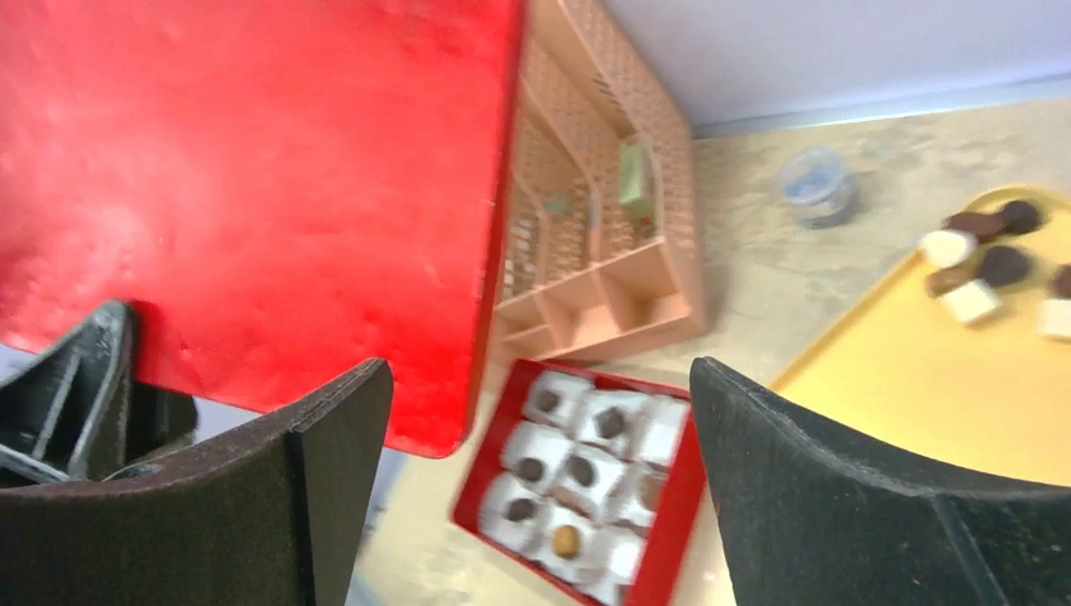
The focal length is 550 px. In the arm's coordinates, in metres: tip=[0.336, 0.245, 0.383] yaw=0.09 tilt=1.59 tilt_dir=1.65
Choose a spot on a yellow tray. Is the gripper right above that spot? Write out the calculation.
Yellow tray: pixel (954, 390)
Going straight down, the gripper lands at: (908, 598)
Offset right in the picture ~ 0.080 m
Offset up in the picture ~ 0.127 m
Picture right, in the arm's axes = (cos(yaw), sin(yaw)) = (cos(0.09), sin(0.09)) = (0.996, 0.090)
Picture up, in the arm's axes = (-sin(yaw), cos(yaw)) = (-0.090, 0.996)
Move = offset right * picture right + offset up * picture up = 0.080 * (0.996, 0.090) + 0.127 * (-0.090, 0.996) = (0.068, 0.134) m
New position = tip + move = (0.336, 0.245) + (0.068, 0.134) = (0.404, 0.379) m
Distance to move = sqrt(0.068**2 + 0.134**2) = 0.150 m
Lined up (within 0.02 m)? 0.150 >= 0.02, so no
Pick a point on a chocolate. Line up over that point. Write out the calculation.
Chocolate: pixel (1005, 265)
Going straight down, the gripper lands at: (908, 598)
Offset right in the picture ~ 0.147 m
Offset up in the picture ~ 0.197 m
Picture right, in the arm's axes = (cos(yaw), sin(yaw)) = (cos(0.09), sin(0.09)) = (0.996, 0.090)
Picture up, in the arm's axes = (-sin(yaw), cos(yaw)) = (-0.090, 0.996)
Move = offset right * picture right + offset up * picture up = 0.147 * (0.996, 0.090) + 0.197 * (-0.090, 0.996) = (0.129, 0.209) m
New position = tip + move = (0.336, 0.245) + (0.129, 0.209) = (0.465, 0.454) m
Distance to move = sqrt(0.129**2 + 0.209**2) = 0.246 m
Already lined up (within 0.02 m)? 0.246 >= 0.02, so no
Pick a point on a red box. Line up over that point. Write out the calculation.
Red box: pixel (686, 479)
Going straight down, the gripper lands at: (908, 598)
Offset right in the picture ~ -0.125 m
Offset up in the picture ~ 0.107 m
Picture right, in the arm's axes = (cos(yaw), sin(yaw)) = (cos(0.09), sin(0.09)) = (0.996, 0.090)
Picture up, in the arm's axes = (-sin(yaw), cos(yaw)) = (-0.090, 0.996)
Move = offset right * picture right + offset up * picture up = -0.125 * (0.996, 0.090) + 0.107 * (-0.090, 0.996) = (-0.134, 0.095) m
New position = tip + move = (0.336, 0.245) + (-0.134, 0.095) = (0.202, 0.340) m
Distance to move = sqrt((-0.134)**2 + 0.095**2) = 0.164 m
Already lined up (within 0.02 m)? 0.164 >= 0.02, so no
